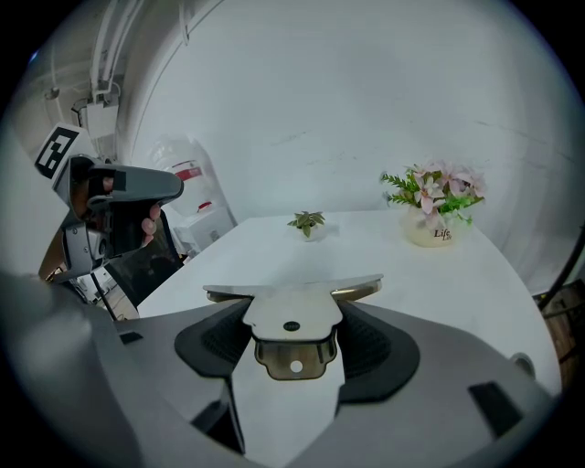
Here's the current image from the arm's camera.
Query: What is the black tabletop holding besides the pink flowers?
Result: The tabletop is white; it also holds a small green plant.
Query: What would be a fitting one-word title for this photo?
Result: Robotics
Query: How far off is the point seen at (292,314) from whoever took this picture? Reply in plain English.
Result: About 7.6 cm from the camera.
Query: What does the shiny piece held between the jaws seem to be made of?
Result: It seems to be made of metal.
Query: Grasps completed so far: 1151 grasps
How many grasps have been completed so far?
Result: So far, 1151 grasps have been completed.
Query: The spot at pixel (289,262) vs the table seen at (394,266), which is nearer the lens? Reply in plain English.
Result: I'd say the table seen at (394,266).
